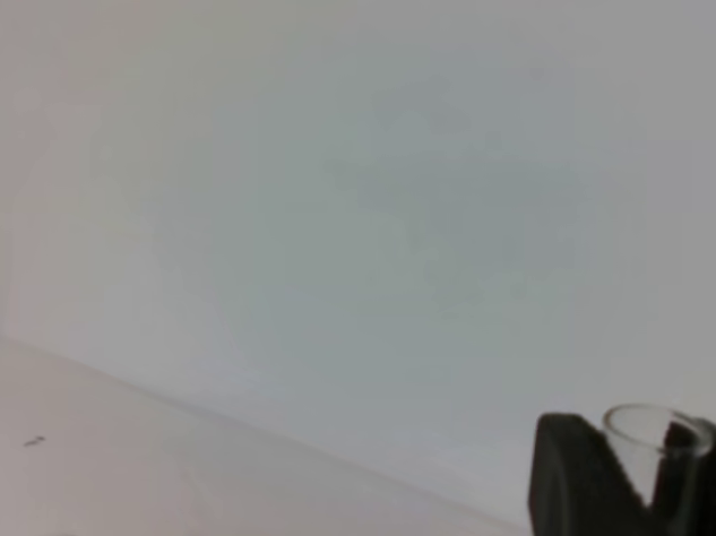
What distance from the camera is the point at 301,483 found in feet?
1.409

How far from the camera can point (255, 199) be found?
41.3 centimetres

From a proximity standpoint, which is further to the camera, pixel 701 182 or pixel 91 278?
pixel 91 278

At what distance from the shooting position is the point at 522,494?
0.397 m

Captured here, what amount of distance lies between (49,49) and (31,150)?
0.074 m

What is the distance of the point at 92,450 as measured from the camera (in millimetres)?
433

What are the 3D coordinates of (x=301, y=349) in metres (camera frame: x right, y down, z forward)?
(-0.036, 0.052, 0.432)

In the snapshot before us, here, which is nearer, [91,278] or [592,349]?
[592,349]

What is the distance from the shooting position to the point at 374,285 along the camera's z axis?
0.397 m

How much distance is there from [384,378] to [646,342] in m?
0.148

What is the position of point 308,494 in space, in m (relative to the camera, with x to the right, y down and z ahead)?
(-0.031, 0.139, 0.420)

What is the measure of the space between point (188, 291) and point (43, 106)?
15.6 cm

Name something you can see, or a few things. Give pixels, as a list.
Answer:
- clear test tube (656, 431)

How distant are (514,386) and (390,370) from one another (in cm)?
7.3

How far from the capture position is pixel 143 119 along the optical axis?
1.407 ft

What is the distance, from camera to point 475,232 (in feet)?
1.194

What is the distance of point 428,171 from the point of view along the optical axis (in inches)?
14.41
